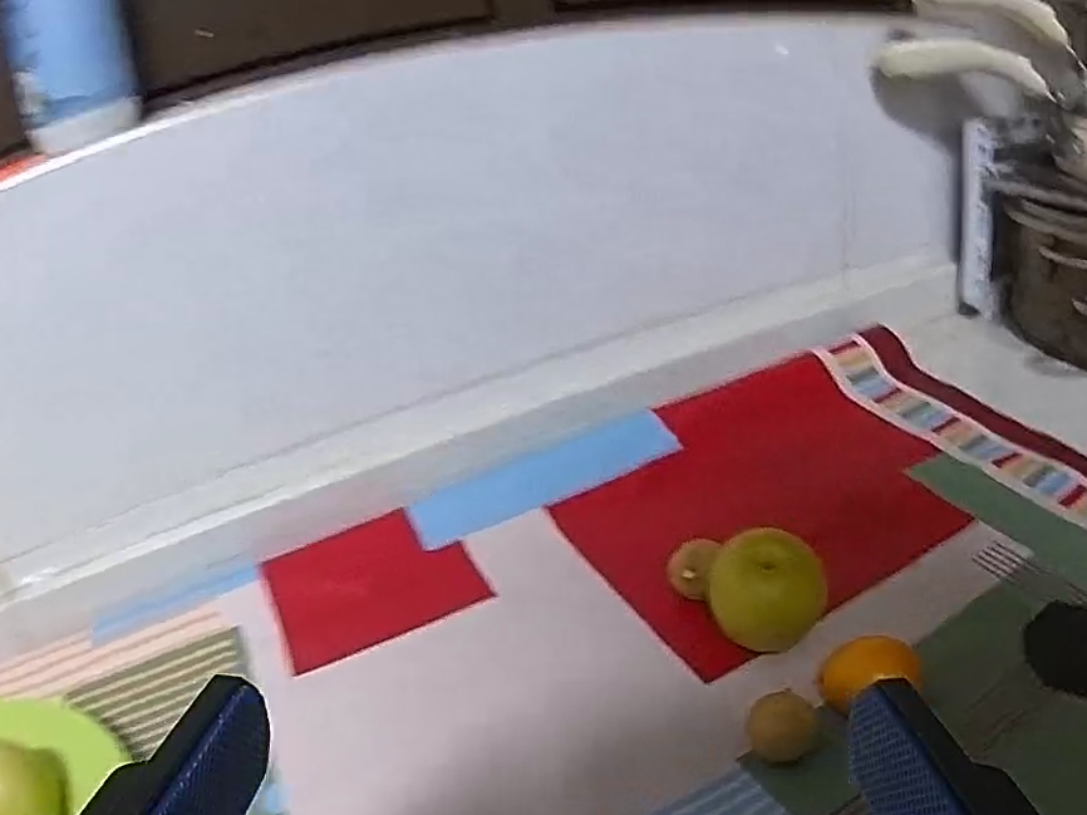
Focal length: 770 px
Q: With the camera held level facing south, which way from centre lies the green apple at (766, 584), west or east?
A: West.
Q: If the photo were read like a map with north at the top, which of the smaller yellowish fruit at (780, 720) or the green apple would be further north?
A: The green apple.
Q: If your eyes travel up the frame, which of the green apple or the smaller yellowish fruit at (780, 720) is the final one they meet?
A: The green apple.
